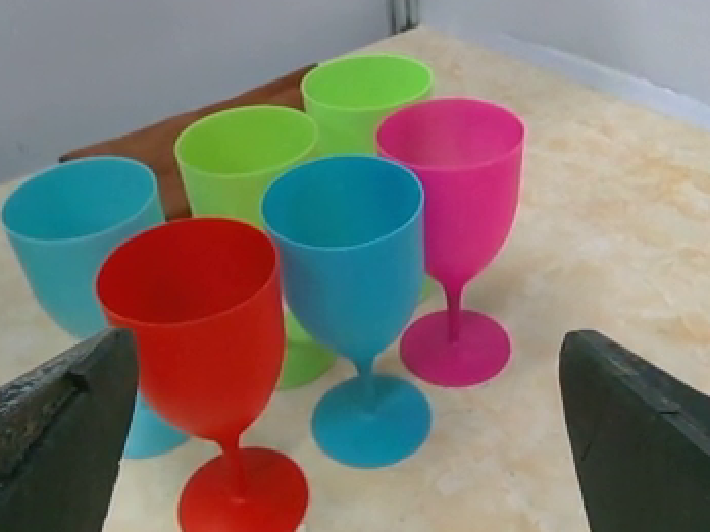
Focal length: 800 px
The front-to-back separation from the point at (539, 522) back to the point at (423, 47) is 52.9 cm.
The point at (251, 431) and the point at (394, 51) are 59.3 cm apart.
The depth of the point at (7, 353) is 58.0 cm.
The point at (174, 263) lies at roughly 39.8 cm from the camera.
